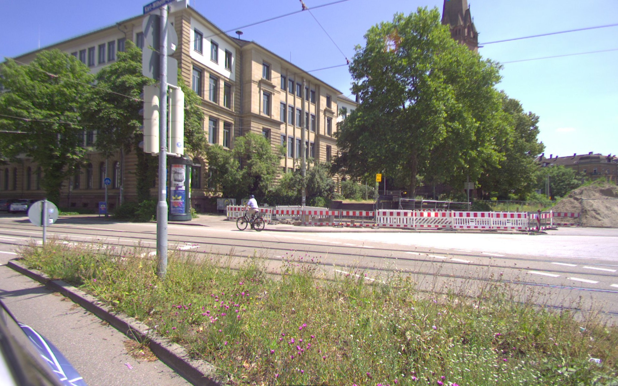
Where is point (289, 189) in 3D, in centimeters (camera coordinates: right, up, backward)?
(-139, 24, -2960)

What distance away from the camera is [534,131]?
39065 millimetres

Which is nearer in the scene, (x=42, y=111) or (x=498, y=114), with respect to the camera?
(x=42, y=111)

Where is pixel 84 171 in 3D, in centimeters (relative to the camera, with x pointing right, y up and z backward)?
(-2506, 225, -3656)

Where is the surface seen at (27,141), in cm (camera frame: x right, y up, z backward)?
(-2273, 400, -2640)

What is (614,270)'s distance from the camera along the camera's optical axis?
7131 mm

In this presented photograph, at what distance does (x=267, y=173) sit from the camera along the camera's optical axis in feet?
98.6

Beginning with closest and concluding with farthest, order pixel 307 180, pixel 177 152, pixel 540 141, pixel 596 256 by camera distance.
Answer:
pixel 177 152
pixel 596 256
pixel 307 180
pixel 540 141

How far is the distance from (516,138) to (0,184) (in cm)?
6674

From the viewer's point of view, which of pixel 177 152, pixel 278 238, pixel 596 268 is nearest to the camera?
pixel 177 152

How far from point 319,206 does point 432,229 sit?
33.7ft

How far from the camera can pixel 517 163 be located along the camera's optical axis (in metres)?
36.8

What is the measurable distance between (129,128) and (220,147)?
10928 millimetres

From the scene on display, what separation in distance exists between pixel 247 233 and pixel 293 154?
3011 centimetres

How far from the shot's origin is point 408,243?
39.3ft

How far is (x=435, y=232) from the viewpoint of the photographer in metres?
17.6

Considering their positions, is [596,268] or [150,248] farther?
[150,248]

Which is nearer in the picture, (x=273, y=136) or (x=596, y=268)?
(x=596, y=268)

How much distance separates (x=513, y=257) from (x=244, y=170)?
27.5m

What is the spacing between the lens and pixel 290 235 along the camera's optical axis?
1477cm

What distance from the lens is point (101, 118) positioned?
20444mm

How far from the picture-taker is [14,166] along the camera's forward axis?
42.6 metres

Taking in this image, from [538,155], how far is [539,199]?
35.1 meters
